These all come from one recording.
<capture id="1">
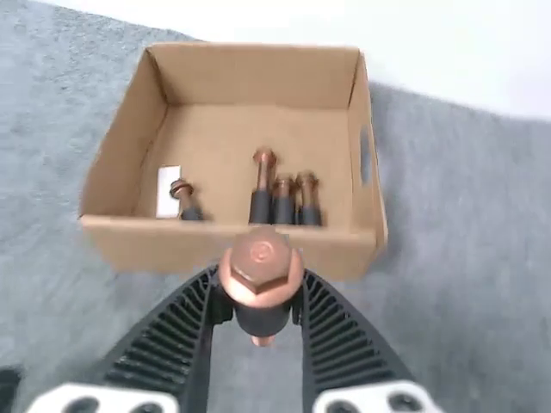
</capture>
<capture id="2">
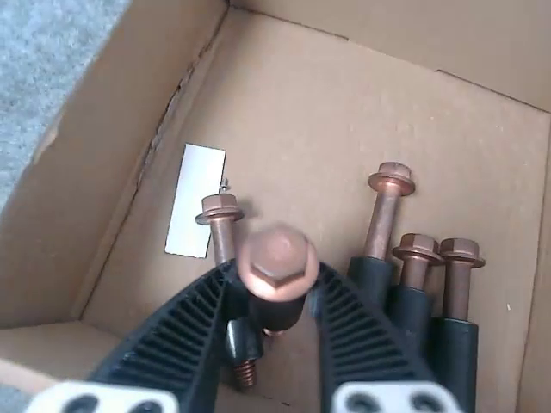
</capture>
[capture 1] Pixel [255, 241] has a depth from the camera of 11 cm.
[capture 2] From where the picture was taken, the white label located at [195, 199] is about 17 cm away.
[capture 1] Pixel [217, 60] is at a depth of 36 cm.
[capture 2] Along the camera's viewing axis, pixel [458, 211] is 18 cm out.
